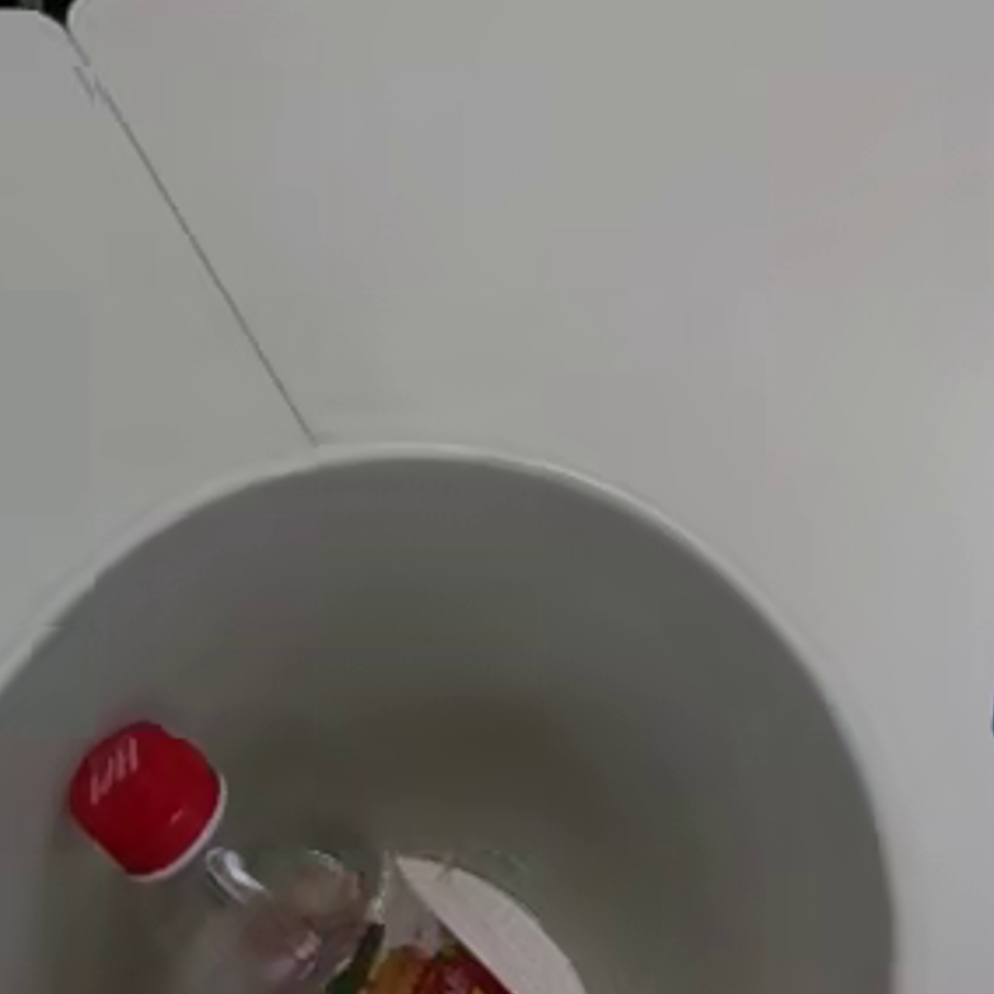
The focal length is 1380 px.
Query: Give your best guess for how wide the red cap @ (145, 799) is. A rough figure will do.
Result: 35 mm
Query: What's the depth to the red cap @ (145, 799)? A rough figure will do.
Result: 329 mm
